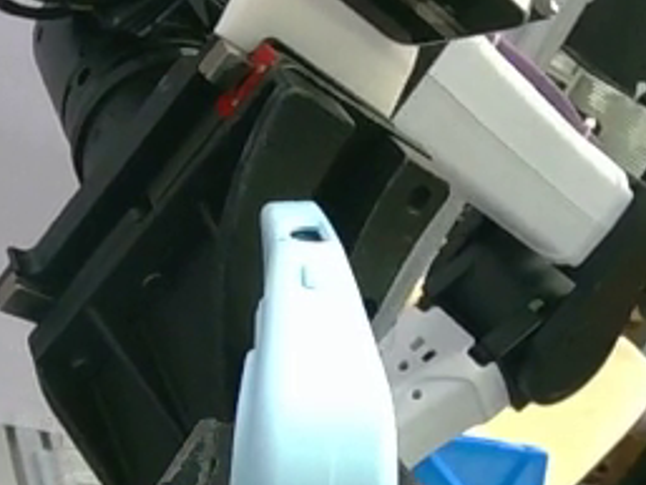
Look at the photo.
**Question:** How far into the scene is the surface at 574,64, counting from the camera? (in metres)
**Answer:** 0.97

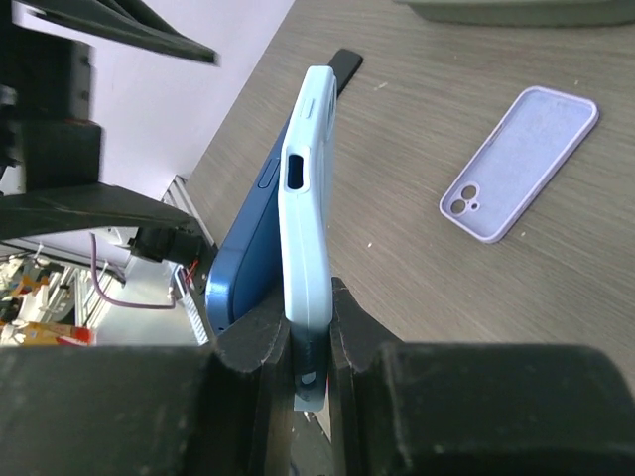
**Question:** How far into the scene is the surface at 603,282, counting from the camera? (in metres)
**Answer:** 0.30

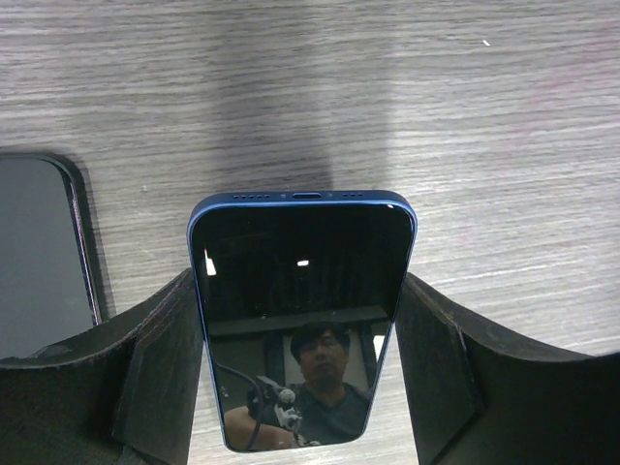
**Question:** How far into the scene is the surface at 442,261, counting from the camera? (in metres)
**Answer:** 0.18

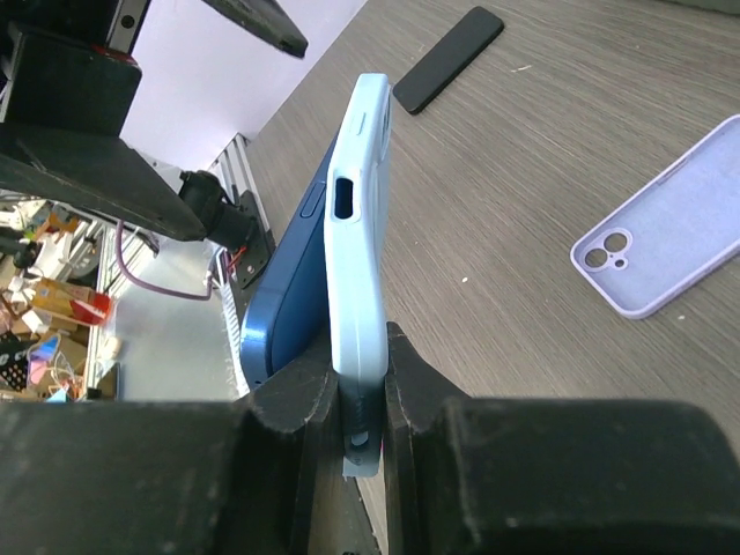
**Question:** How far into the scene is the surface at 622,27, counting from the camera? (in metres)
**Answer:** 0.41

